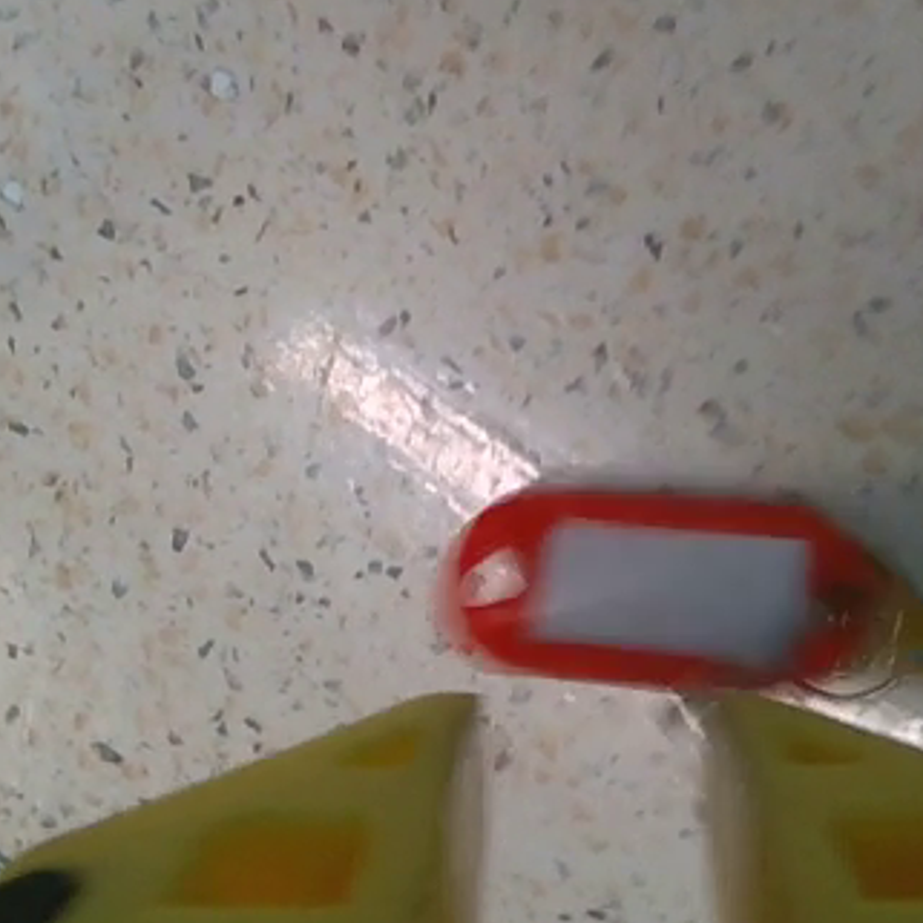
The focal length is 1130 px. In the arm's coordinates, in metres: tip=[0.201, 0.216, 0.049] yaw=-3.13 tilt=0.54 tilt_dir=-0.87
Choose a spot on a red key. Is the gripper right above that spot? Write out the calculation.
Red key: pixel (662, 596)
Going straight down, the gripper lands at: (703, 632)
Error right in the image ≈ -0.005 m
Error up in the image ≈ 0.004 m
Image right, in the arm's axes = (cos(yaw), sin(yaw)) = (cos(-3.13), sin(-3.13)) = (-1.000, -0.012)
Image up, in the arm's axes = (-sin(yaw), cos(yaw)) = (0.012, -1.000)
Move = error right × image right + error up × image up = -0.005 × (-1.000, -0.012) + 0.004 × (0.012, -1.000) = (0.005, -0.004) m
Goal = tip + move = (0.201, 0.216) + (0.005, -0.004) = (0.206, 0.212) m
Distance to move = √(0.005² + (-0.004)²) = 0.006 m
Lined up (within 0.02 m)? 0.006 < 0.02, so yes
